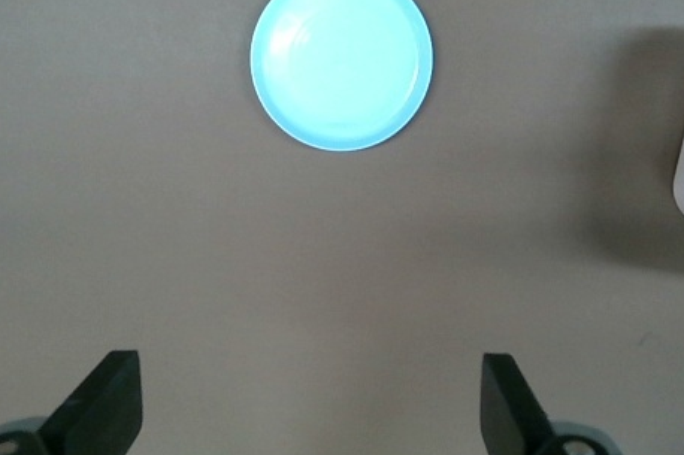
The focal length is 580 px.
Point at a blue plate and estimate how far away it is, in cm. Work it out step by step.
Location: (339, 55)
Endpoints: (251, 58), (432, 58)
Apparent size = 432 - 251 = 181 px
Real size ≈ 18.5 cm
Depth = focal length × real size / apparent size = 580 × 18.5 / 181 = 59.3 cm
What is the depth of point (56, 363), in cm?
67.1
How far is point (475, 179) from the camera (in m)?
0.62
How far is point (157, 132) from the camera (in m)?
0.63
